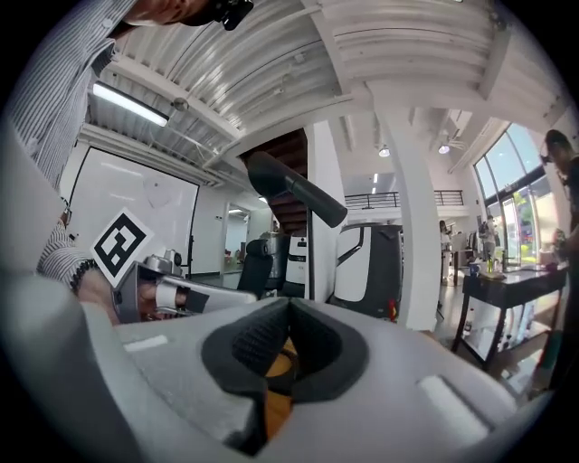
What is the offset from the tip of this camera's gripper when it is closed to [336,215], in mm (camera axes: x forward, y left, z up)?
(125, -89, 80)

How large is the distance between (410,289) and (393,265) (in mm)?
430

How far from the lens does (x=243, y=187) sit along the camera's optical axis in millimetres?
3390

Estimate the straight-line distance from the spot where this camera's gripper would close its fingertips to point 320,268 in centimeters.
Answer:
142.2

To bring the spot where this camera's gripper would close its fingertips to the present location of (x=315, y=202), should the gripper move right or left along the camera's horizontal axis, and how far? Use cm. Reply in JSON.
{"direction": "right", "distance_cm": 5.4}

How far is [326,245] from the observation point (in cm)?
166.4

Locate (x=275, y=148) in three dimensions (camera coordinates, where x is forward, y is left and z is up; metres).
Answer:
(2.046, 0.239, 1.348)

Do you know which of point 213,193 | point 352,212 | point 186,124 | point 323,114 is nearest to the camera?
point 323,114

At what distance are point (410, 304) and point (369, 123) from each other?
6.10m

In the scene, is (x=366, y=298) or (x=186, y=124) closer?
(x=366, y=298)

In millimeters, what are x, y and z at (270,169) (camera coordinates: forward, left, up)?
(320, 47, 152)

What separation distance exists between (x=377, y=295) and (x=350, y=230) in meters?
0.71

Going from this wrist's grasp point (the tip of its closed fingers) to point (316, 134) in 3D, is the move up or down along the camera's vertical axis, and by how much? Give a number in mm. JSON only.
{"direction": "up", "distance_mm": 1271}

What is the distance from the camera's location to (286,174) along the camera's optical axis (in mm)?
307

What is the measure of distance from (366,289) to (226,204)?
3.89m

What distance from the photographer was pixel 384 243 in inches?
45.76

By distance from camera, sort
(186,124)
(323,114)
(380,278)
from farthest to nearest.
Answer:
1. (186,124)
2. (323,114)
3. (380,278)

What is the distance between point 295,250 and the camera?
209.0 centimetres

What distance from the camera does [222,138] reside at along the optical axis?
6.662 ft

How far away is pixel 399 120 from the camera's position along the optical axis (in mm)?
792

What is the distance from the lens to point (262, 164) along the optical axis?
329 millimetres

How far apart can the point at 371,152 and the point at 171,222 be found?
732.6 cm

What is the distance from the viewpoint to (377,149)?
16.599 feet

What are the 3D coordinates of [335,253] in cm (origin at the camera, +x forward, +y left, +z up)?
(219.1, -74.5, -37.7)

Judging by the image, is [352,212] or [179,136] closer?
[179,136]

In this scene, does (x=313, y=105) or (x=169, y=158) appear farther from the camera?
(x=169, y=158)

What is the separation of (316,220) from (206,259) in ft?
10.57
